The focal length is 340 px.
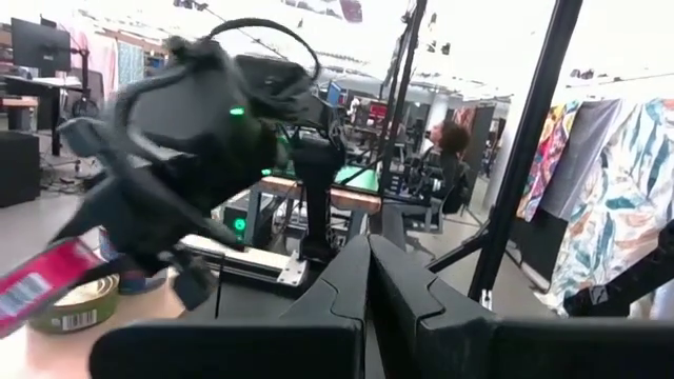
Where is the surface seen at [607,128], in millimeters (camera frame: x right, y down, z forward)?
(2354, -557, 2961)

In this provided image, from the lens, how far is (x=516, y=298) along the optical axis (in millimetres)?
2935

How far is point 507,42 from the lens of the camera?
433.5 centimetres

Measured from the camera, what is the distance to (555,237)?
322.3cm

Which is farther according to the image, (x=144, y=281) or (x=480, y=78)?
(x=480, y=78)

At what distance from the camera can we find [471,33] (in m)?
4.398

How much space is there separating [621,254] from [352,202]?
2.110 meters

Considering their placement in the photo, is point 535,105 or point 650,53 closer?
point 535,105

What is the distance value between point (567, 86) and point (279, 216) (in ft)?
11.771

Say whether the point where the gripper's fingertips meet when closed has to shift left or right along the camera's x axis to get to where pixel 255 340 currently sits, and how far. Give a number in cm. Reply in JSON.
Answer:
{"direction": "left", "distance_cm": 1.8}

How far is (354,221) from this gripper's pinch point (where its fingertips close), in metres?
1.687

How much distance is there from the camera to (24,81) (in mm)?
3105

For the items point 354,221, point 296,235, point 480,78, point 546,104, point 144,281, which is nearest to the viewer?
point 144,281

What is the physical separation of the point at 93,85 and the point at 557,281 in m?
5.466

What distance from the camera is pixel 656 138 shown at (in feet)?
7.910

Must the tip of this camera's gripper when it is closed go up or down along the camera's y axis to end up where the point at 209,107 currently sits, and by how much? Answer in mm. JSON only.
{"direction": "up", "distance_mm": 74}

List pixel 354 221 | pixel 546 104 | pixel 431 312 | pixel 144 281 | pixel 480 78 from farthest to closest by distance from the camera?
pixel 480 78 > pixel 354 221 > pixel 546 104 > pixel 144 281 > pixel 431 312

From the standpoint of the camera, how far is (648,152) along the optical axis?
2.449 m

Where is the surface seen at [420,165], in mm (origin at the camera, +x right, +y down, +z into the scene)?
(493, -161, 2064)

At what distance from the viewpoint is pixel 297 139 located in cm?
55.7

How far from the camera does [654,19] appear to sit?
304.0 cm

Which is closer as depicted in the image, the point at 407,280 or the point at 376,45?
the point at 407,280

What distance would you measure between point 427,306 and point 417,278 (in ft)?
0.039

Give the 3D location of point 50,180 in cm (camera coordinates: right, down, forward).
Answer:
(-290.6, -11.9, 339.1)

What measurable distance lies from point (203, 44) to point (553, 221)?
149.92 inches

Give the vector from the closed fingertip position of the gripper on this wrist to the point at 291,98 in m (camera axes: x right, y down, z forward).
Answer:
(-0.053, -0.104, 0.198)

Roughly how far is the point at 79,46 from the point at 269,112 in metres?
4.887
